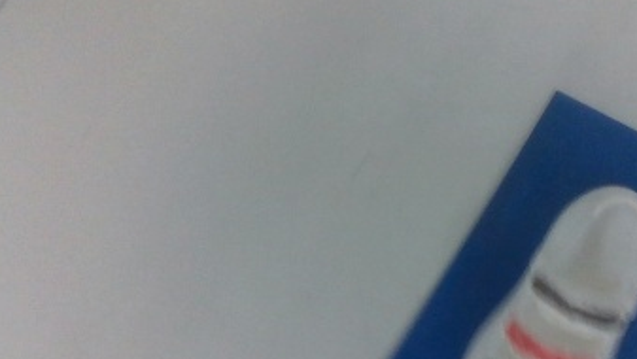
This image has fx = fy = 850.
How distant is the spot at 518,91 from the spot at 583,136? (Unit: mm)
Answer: Looks like 39 millimeters.
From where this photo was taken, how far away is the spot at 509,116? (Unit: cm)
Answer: About 40.3 centimeters from the camera.
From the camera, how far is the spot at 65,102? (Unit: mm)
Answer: Looks like 459 millimeters.
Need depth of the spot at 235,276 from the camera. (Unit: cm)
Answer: Depth: 41.3 centimeters.
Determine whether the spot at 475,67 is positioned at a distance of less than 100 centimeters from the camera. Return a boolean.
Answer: True
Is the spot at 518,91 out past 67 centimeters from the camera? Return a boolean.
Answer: False
